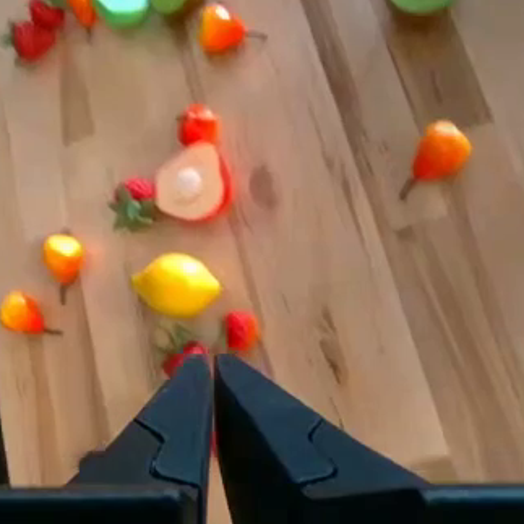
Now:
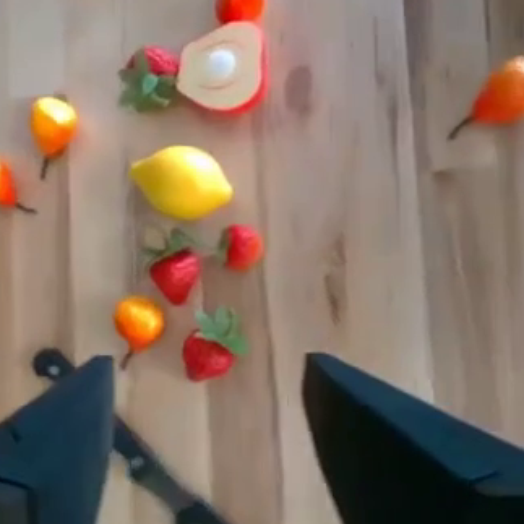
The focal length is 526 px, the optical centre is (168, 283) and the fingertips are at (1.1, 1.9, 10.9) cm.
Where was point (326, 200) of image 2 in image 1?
[306, 275]
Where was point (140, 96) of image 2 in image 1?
[128, 220]
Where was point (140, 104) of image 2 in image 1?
[131, 226]
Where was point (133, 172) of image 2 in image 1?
[135, 284]
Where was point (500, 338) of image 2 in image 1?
[494, 366]
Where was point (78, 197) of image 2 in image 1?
[94, 313]
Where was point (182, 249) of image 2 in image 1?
[187, 342]
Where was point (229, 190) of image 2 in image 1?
[217, 284]
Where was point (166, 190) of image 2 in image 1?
[162, 295]
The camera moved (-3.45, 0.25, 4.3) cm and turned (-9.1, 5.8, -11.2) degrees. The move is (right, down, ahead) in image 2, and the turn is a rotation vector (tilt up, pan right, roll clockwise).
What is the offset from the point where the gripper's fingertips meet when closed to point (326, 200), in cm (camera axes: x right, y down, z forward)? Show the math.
Match in image 1: (306, 275)
Lens distortion: small
With the camera's turn undone = (306, 275) rotated by (9.1, -5.8, 11.2) degrees = (259, 214)
Shift in x = 259 - 326 = -67 px
Pixels from centre = 259 - 168 = 91 px
Depth = (focal length × move right - pixels from centre × move ahead) / shift = (526 × (-3.45) - 91 × 4.3) / (-67) = (-1814.7 - 391.3) / (-67) = -2206 / (-67) = 32.9 cm
Right of the camera = (x - centre x) × depth / focal length = (326 - 168) × 32.9 / 526 = 9.9 cm
Down from the camera = (y - centre y) × depth / focal length = (200 - 283) × 32.9 / 526 = -5.2 cm
Offset = (right, down, depth) - fingertips = (9.9, -5.2, 32.9) - (1.1, 1.9, 10.9) = (8.8, -7.1, 22.0) cm
Would closing now pinch that exact spot? no
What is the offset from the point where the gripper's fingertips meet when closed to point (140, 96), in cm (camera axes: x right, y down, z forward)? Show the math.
Match in image 1: (128, 220)
Lens distortion: small
With the camera's turn undone = (128, 220) rotated by (9.1, -5.8, 11.2) degrees = (94, 120)
Shift in x = 94 - 140 = -46 px
Pixels from centre = 94 - 168 = -74 px
Depth = (focal length × move right - pixels from centre × move ahead) / shift = (526 × (-3.45) - (-74) × 4.3) / (-46) = (-1814.7 - (-318.2)) / (-46) = -1496.5 / (-46) = 32.5 cm
Right of the camera = (x - centre x) × depth / focal length = (140 - 168) × 32.5 / 526 = -1.7 cm
Down from the camera = (y - centre y) × depth / focal length = (96 - 283) × 32.5 / 526 = -11.6 cm
Offset = (right, down, depth) - fingertips = (-1.7, -11.6, 32.5) - (1.1, 1.9, 10.9) = (-2.8, -13.5, 21.6) cm
Would closing now pinch that exact spot? no
